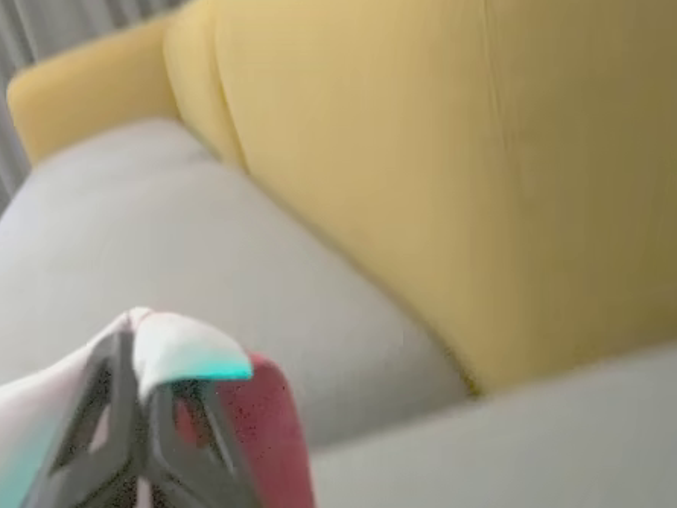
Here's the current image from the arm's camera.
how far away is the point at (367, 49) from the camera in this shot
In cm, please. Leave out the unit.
66.2
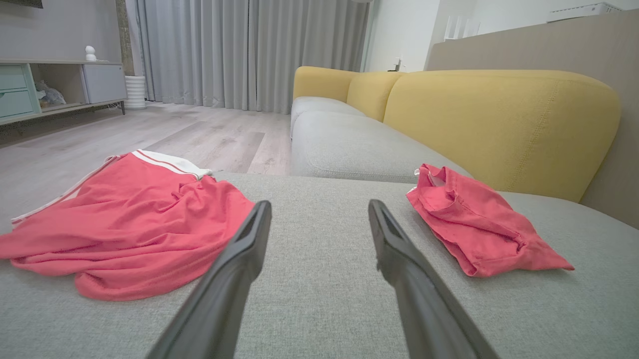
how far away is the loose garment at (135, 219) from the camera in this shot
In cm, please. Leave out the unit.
27.9
